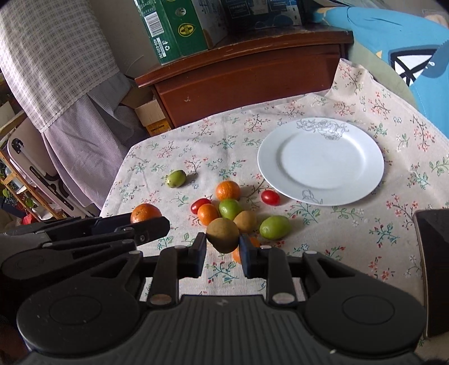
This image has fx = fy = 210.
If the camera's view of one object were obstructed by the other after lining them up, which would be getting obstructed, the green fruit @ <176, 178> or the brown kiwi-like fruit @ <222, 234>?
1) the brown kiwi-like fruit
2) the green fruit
2)
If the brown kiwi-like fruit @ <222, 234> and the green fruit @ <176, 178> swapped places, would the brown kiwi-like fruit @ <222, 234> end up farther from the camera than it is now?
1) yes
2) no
1)
